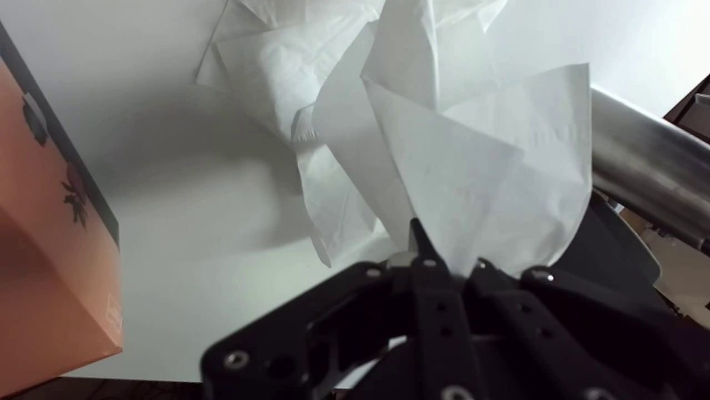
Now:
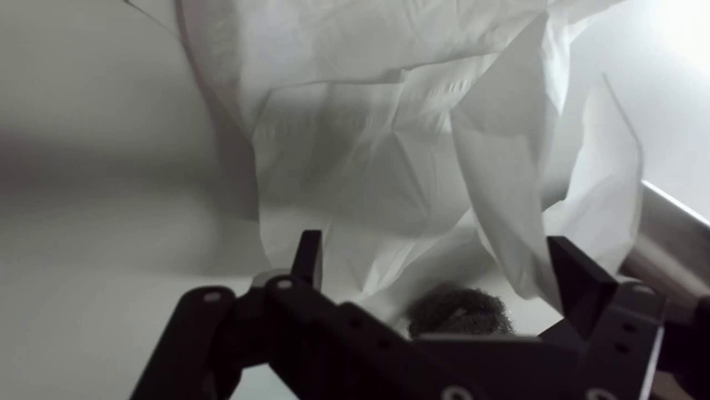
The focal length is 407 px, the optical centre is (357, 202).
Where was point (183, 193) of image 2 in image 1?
[251, 190]
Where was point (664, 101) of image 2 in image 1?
[599, 22]
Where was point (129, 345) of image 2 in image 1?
[237, 300]
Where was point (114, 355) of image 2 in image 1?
[229, 309]
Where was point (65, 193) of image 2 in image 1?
[180, 209]
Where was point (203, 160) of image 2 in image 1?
[260, 166]
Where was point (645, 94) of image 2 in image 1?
[581, 22]
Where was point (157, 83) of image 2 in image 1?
[221, 126]
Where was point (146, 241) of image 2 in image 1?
[235, 228]
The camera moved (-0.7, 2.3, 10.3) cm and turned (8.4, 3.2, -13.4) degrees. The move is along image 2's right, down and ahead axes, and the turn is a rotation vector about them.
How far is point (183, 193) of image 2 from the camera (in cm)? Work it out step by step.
In image 1: (251, 190)
Lens distortion: small
Without the rotation = (251, 190) rotated by (-8.4, -3.2, 13.4) degrees = (225, 222)
Parallax in x = 225 - 183 = 42 px
Pixels from centre = 225 - 357 = -132 px
Depth = (focal length * move right - pixels from centre * move ahead) / parallax = (407 * (-0.7) - (-132) * 10.3) / 42 = (-284.9 - (-1359.6)) / 42 = 1074.7 / 42 = 25.6 cm
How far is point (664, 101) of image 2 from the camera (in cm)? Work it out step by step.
In image 1: (599, 22)
Lens distortion: small
Without the rotation = (599, 22) rotated by (-8.4, -3.2, 13.4) degrees = (586, 146)
Parallax in x = 586 - 664 = -78 px
Pixels from centre = 586 - 357 = 229 px
Depth = (focal length * move right - pixels from centre * move ahead) / parallax = (407 * (-0.7) - 229 * 10.3) / (-78) = (-284.9 - 2358.7) / (-78) = -2643.6 / (-78) = 33.9 cm
